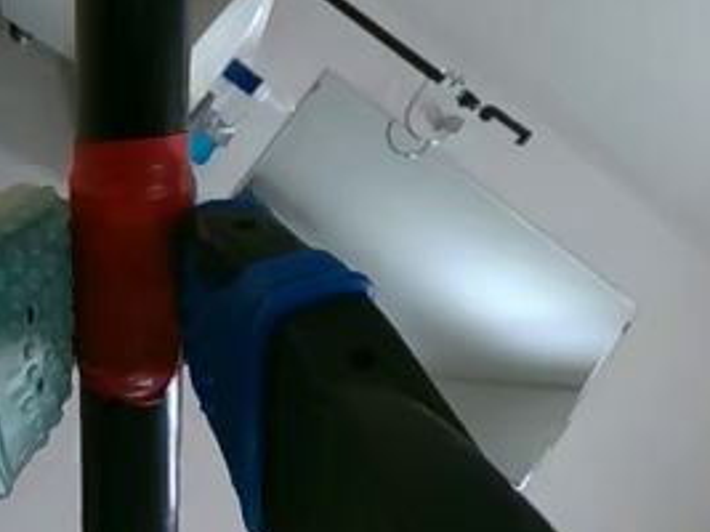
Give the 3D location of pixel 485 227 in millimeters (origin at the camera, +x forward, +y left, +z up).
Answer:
(2471, -296, 92)

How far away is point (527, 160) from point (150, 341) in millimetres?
2423

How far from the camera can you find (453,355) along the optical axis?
243.6 centimetres

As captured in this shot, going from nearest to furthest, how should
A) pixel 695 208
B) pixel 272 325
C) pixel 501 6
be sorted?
pixel 272 325
pixel 501 6
pixel 695 208

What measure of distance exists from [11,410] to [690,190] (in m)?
2.38

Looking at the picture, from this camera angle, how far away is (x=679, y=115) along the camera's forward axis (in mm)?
2135

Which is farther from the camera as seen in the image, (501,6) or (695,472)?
(695,472)

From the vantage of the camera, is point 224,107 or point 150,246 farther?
point 224,107

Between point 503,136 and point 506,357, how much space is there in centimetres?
51.2

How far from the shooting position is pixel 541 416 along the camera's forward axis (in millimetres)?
2471

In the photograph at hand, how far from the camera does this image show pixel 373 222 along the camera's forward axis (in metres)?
2.43

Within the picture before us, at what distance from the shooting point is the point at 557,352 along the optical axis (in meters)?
2.48

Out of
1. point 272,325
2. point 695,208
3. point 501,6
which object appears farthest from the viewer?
point 695,208

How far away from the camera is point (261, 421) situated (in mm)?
100

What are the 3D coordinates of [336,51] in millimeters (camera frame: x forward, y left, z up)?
(2422, 46, 500)

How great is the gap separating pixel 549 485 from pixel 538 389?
0.21 meters

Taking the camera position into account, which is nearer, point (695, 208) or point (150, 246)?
point (150, 246)

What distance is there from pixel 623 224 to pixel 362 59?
721 millimetres

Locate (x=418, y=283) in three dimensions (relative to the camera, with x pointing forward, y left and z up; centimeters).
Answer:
(243.6, -14.1, -3.7)

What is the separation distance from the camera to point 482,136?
8.121 feet

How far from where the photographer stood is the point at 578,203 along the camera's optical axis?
2508 mm

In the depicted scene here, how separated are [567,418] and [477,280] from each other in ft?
1.22

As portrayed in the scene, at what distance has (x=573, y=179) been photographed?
2.51m
